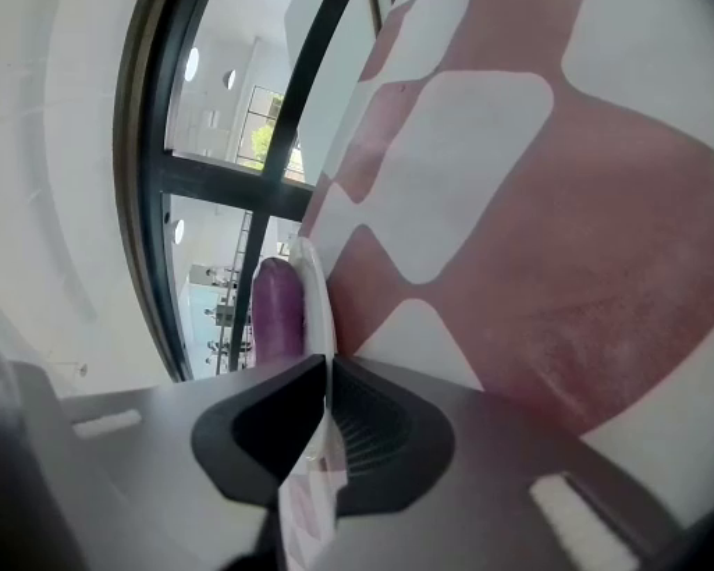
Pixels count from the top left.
(1) please estimate depth for the eggplant at column 279, row 311
Solution: 160 millimeters.
(2) Please tell me the depth of the spot at column 404, row 153 as seen from the camera.
Solution: The spot at column 404, row 153 sits about 98 millimeters away.
(3) Please compute the straight-line distance between the eggplant at column 279, row 311 and the spot at column 244, row 184.
Solution: Best guess: 231 millimeters.
(4) camera to the spot at column 454, row 373 distance pls
Solution: The depth is 69 millimeters.
(5) please estimate depth for the spot at column 227, row 171
Solution: The camera is 247 millimeters from the spot at column 227, row 171.
(6) Could you figure out which of the spot at column 409, row 336 and the spot at column 351, row 114 is farther away?
Solution: The spot at column 351, row 114 is the farther one.
